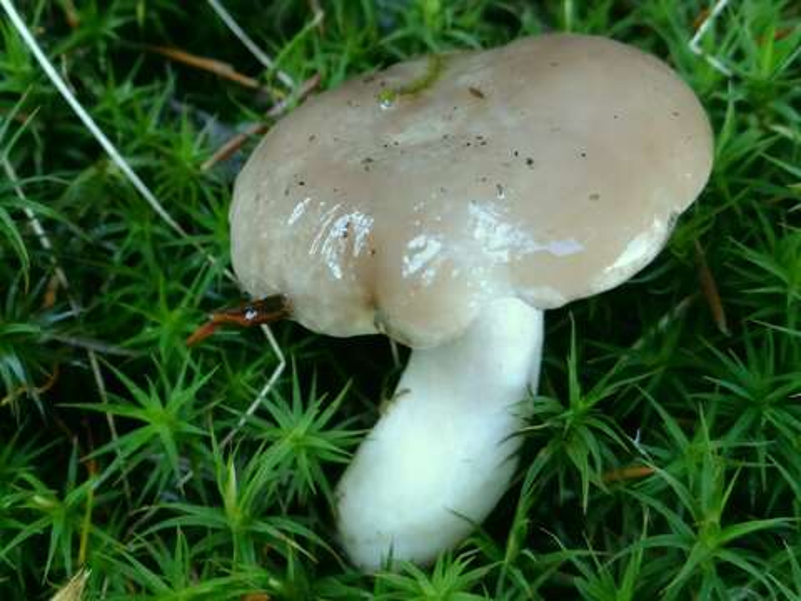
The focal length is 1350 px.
The brown twig at (244, 316) sits 19 cm from the camera.
Comparing the spot at (695, 374) and the mushroom, the smaller distance from the camera belongs to the mushroom.
The white mushroom stem appears at a camera distance of 20 cm.
The photo places the spot at (341, 167) at a depth of 19 cm.
